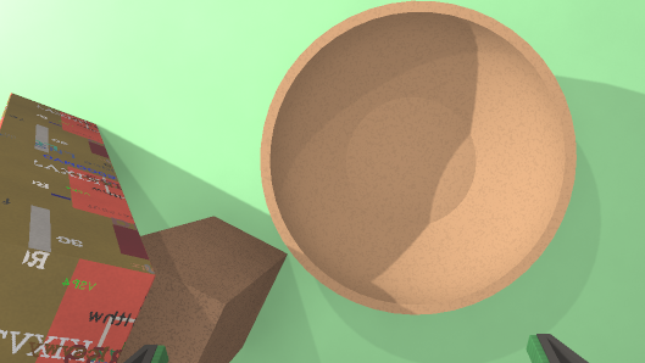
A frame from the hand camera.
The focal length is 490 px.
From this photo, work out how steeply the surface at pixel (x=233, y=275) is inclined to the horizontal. Around 90°.
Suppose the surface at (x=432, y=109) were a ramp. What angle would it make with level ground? Around 0°.
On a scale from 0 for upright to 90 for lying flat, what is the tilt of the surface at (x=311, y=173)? Around 50°.
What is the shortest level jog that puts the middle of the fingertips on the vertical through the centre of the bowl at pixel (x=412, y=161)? Around 5.7 cm.
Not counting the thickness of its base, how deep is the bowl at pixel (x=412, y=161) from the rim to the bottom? Around 4.1 cm.
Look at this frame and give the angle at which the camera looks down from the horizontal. Around 81°.
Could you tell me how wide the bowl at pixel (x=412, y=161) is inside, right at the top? Around 13.8 cm.
